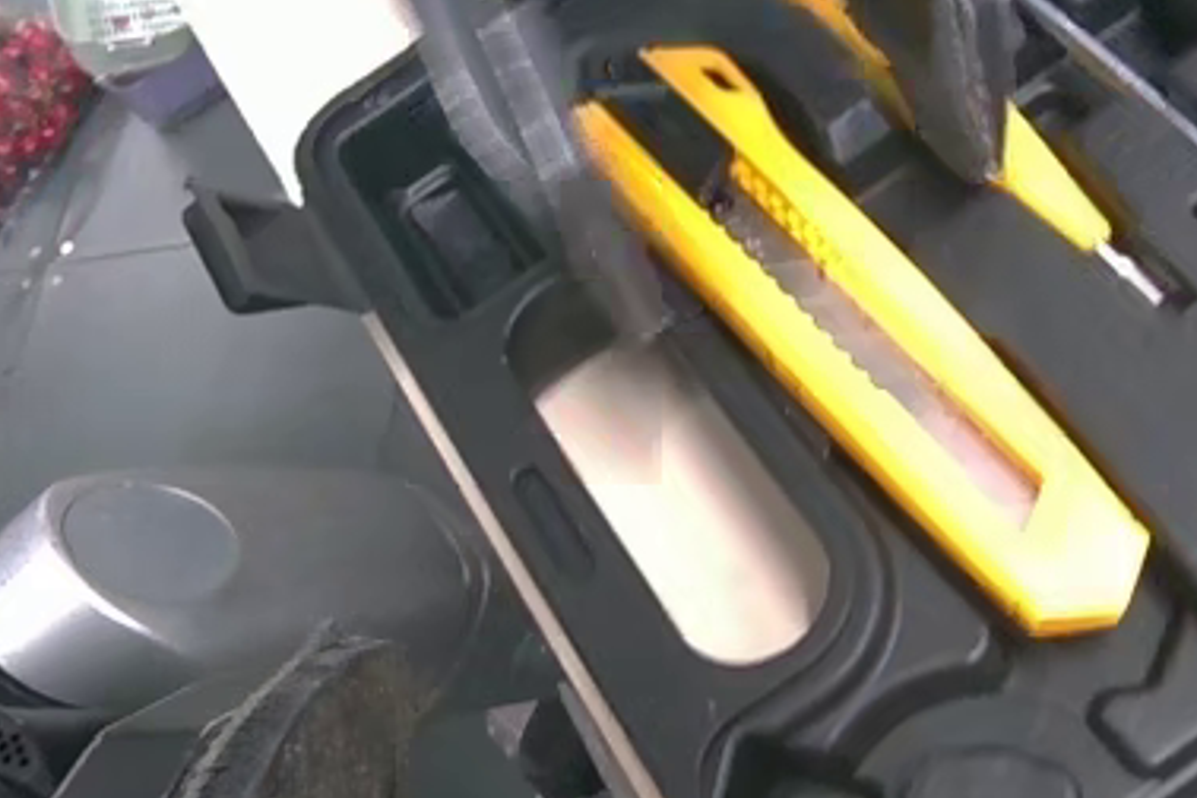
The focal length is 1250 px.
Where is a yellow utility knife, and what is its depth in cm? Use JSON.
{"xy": [815, 289], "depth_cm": 21.8}
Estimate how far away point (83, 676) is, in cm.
37.3
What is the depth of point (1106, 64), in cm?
22.5
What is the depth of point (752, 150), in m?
0.222
